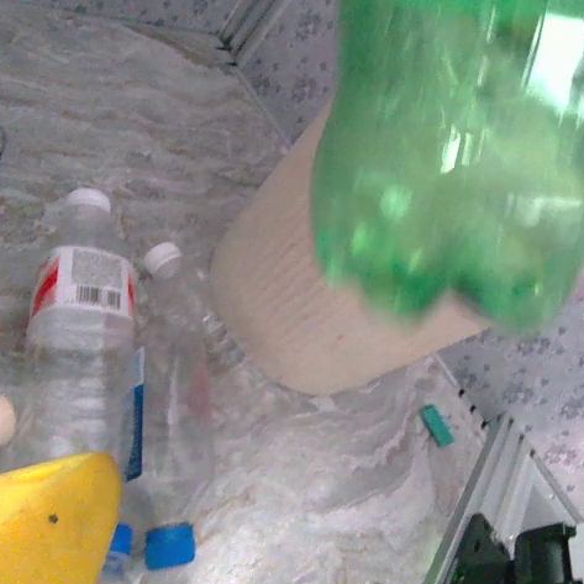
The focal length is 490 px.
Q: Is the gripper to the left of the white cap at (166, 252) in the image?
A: nope
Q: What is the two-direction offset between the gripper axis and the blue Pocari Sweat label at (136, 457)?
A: left 143 mm; down 157 mm
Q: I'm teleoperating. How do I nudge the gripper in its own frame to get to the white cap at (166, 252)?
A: left 167 mm; down 75 mm; forward 326 mm
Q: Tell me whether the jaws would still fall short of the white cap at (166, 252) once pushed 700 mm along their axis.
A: nope
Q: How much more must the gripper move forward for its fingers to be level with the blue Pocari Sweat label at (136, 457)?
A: about 166 mm
